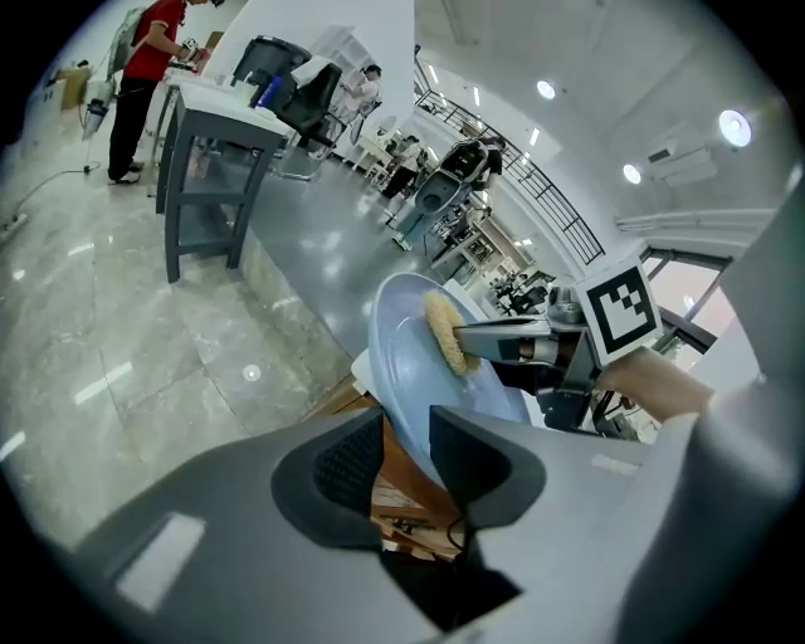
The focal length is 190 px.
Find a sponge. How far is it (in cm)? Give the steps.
Pixel: (444, 331)
Edge pixels: (431, 290), (468, 373)
Size in pixels = √((468 − 431)² + (373 − 290)²) = 91 px
True size ≈ 9.6 cm
Distance = focal length × true size ÷ size in pixels = 190 × 9.6 ÷ 91 = 20.0 cm
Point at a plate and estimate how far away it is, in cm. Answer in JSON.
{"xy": [409, 365], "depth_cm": 14.0}
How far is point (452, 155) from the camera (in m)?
1.36
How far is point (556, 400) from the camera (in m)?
0.15
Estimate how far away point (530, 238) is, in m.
4.61
